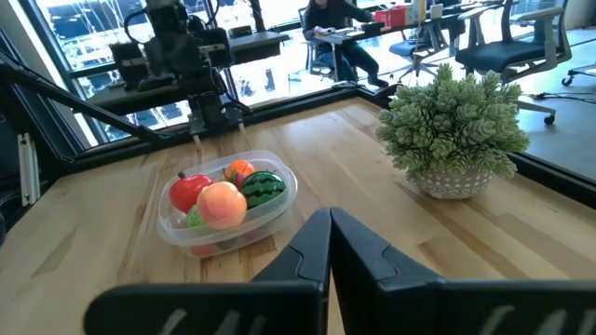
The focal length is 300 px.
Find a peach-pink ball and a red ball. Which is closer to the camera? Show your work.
Peach-pink ball: pixel (224, 204), depth ≈ 32.5 cm
Red ball: pixel (188, 190), depth ≈ 38.6 cm
Comparison: 32.5 < 38.6
Answer: peach-pink ball
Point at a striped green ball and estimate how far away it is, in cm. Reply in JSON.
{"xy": [263, 187], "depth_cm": 36.3}
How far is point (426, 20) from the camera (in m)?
2.51
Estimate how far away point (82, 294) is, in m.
0.33
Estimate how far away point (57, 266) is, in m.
0.38
